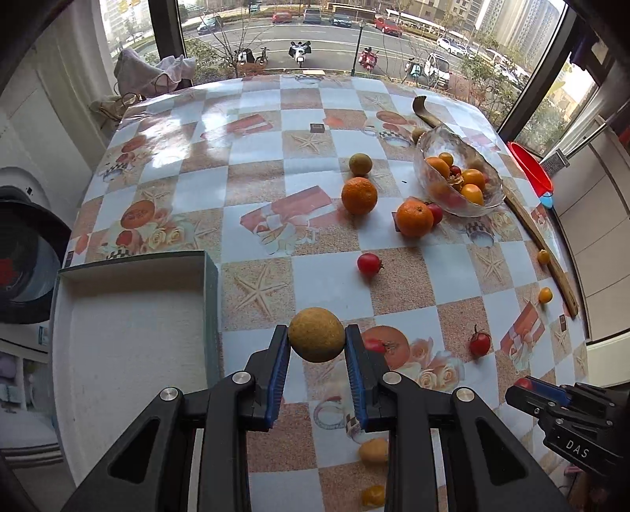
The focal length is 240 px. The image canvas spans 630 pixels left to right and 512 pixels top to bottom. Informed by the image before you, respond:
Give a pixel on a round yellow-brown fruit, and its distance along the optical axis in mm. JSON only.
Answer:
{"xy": [316, 335], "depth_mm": 106}

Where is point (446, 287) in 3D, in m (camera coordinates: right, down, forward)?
(0.132, 0.019, 0.223)

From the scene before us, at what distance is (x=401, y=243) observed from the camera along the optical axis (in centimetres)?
23.7

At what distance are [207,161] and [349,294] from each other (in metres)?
0.234

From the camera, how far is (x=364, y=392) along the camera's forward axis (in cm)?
6.9

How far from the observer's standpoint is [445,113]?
1.176 feet

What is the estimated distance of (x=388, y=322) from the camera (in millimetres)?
206

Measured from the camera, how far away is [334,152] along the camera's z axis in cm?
28.0

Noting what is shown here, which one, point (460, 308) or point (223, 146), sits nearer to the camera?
point (460, 308)

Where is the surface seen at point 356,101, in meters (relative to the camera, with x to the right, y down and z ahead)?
(0.066, -0.282, 0.336)

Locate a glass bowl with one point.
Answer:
(429, 142)

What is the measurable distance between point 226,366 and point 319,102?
0.389 metres

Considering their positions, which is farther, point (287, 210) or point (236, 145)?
point (236, 145)

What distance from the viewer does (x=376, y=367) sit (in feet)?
0.268

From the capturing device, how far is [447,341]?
20.2 cm

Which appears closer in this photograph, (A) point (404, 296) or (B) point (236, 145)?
(A) point (404, 296)

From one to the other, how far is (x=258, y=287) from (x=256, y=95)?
0.329m

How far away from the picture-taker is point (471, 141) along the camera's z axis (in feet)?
1.098

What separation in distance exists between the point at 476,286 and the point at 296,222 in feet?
0.676
